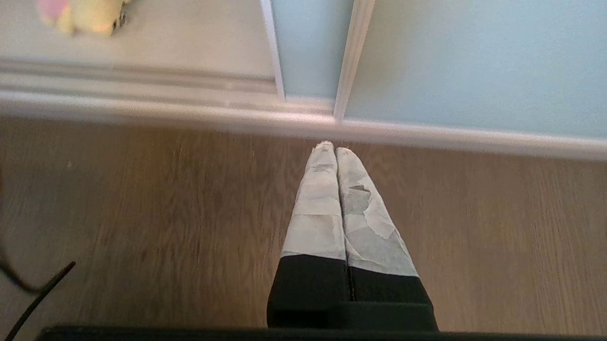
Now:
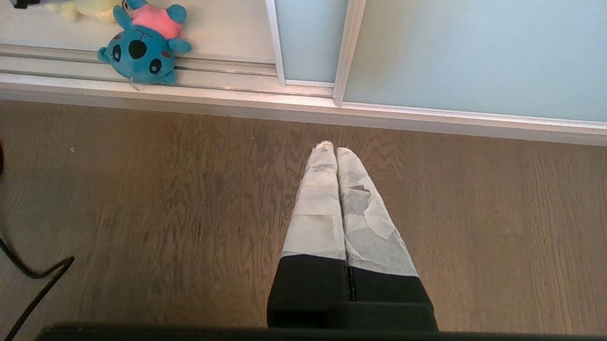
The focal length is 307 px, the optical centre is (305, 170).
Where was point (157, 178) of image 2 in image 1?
[155, 194]
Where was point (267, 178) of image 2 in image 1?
[267, 195]
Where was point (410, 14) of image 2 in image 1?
[413, 38]
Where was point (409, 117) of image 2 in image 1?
[410, 133]
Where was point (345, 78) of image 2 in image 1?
[347, 93]
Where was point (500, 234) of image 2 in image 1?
[503, 251]
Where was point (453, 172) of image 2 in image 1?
[456, 187]
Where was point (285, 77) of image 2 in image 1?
[285, 92]
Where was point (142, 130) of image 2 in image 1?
[141, 145]
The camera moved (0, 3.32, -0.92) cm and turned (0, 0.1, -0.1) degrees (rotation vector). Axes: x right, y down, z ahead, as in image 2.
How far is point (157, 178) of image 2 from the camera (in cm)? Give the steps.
Match in image 1: (155, 194)
Lens distortion: small
Corrected for the turn = (155, 194) rotated by (0, -0.1, 0.1) degrees = (154, 194)
Shift in y = 194 − 178 = 16 px
Pixels from centre = 194 − 170 = 24 px
Depth = (focal length × move down − pixels from centre × move ahead) / shift = (307 × 3.32 − 24 × (-0.92)) / 16 = (1019.24 − (-22.08)) / 16 = 1041.32 / 16 = 65.1 cm
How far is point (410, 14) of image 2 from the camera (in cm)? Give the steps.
Match in image 1: (413, 38)
Lens distortion: small
Corrected for the turn = (413, 38) rotated by (0, -0.1, 0.1) degrees = (413, 38)
Shift in y = 38 − 14 = 24 px
Pixels from centre = 38 − 170 = -132 px
Depth = (focal length × move down − pixels from centre × move ahead) / shift = (307 × 3.32 − (-132) × (-0.92)) / 24 = (1019.24 − 121.44) / 24 = 897.8 / 24 = 37.4 cm
